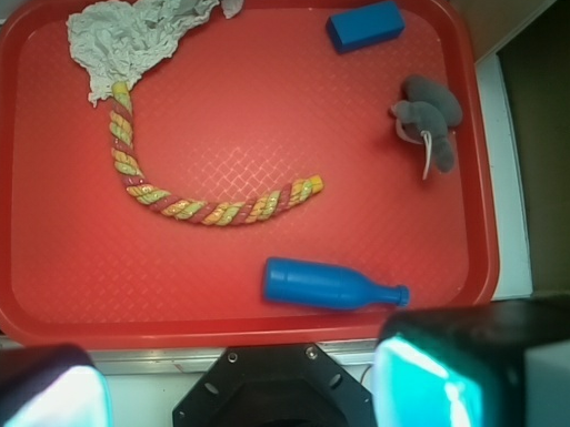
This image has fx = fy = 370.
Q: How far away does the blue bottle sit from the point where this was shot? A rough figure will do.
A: 0.27 m
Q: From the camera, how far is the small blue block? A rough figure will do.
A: 0.33 m
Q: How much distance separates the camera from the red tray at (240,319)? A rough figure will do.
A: 0.28 m
